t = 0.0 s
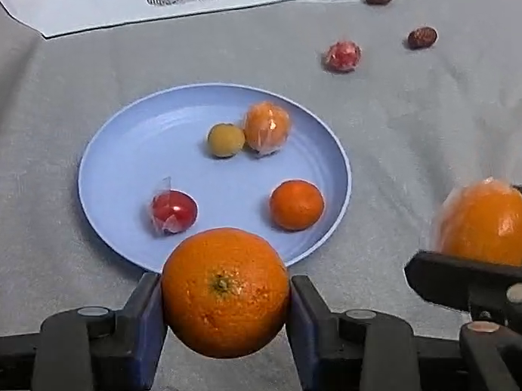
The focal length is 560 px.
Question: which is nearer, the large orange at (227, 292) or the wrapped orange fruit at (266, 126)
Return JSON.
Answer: {"answer": "large orange"}

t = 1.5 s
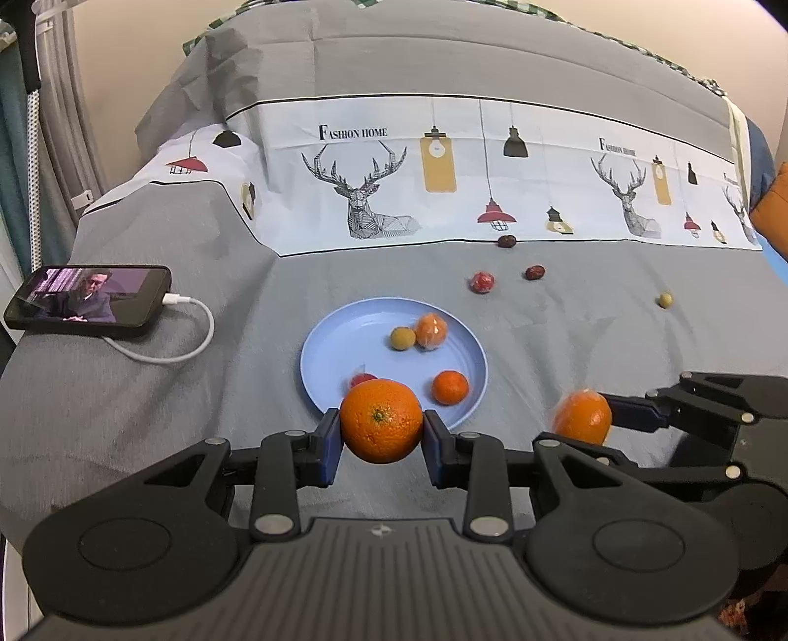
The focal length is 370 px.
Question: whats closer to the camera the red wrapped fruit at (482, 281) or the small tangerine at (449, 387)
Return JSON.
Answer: {"answer": "small tangerine"}

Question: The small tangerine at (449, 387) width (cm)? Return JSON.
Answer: {"answer_cm": 3.8}

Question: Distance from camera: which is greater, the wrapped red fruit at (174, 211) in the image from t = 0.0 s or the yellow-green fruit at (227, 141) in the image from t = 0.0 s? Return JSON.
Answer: {"answer": "yellow-green fruit"}

